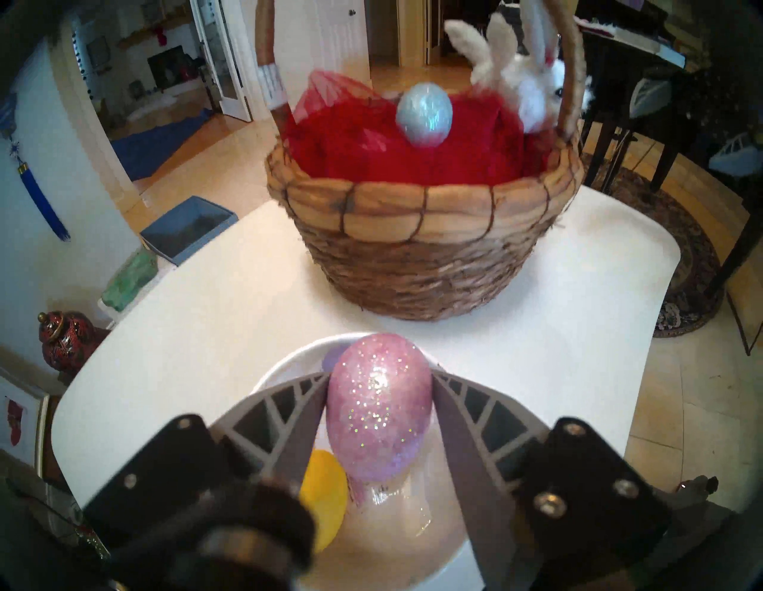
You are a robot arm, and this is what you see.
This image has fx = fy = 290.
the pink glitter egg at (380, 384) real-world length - 2.4 inches
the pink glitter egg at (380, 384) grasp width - 1.7 inches
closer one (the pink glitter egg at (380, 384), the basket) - the pink glitter egg
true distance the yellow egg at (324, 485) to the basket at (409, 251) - 5.2 inches
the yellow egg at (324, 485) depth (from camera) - 5.2 inches
